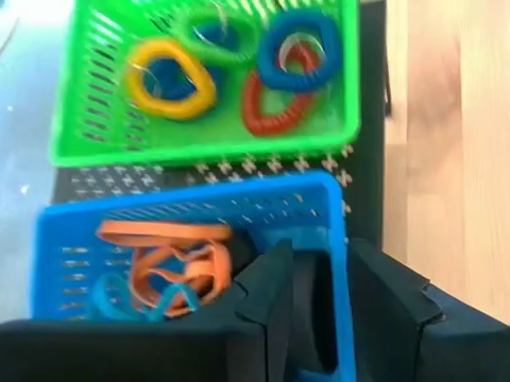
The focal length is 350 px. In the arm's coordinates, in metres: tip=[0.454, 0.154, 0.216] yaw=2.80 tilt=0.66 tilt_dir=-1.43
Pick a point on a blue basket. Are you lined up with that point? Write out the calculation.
Blue basket: at (287, 206)
Where the gripper would land if lowered straight down: (380, 265)
Error right in the image ≈ -0.027 m
Error up in the image ≈ 0.025 m
Image right, in the arm's axes = (cos(yaw), sin(yaw)) = (cos(2.80), sin(2.80)) = (-0.942, 0.335)
Image up, in the arm's axes = (-sin(yaw), cos(yaw)) = (-0.335, -0.942)
Move = error right × image right + error up × image up = -0.027 × (-0.942, 0.335) + 0.025 × (-0.335, -0.942) = (0.017, -0.033) m
Target = tip + move = (0.454, 0.154) + (0.017, -0.033) = (0.471, 0.121) m
Distance to move = √(0.017² + (-0.033)²) = 0.037 m
Lined up (within 0.02 m)? 0.037 ≥ 0.02, so no
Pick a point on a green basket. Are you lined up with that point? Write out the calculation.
Green basket: at (105, 134)
Where the gripper would land if lowered straight down: (380, 265)
Error right in the image ≈ -0.128 m
Error up in the image ≈ 0.069 m
Image right, in the arm's axes = (cos(yaw), sin(yaw)) = (cos(2.80), sin(2.80)) = (-0.942, 0.335)
Image up, in the arm's axes = (-sin(yaw), cos(yaw)) = (-0.335, -0.942)
Move = error right × image right + error up × image up = -0.128 × (-0.942, 0.335) + 0.069 × (-0.335, -0.942) = (0.097, -0.108) m
Target = tip + move = (0.454, 0.154) + (0.097, -0.108) = (0.551, 0.046) m
Distance to move = √(0.097² + (-0.108)²) = 0.145 m
Lined up (within 0.02 m)? 0.145 ≥ 0.02, so no
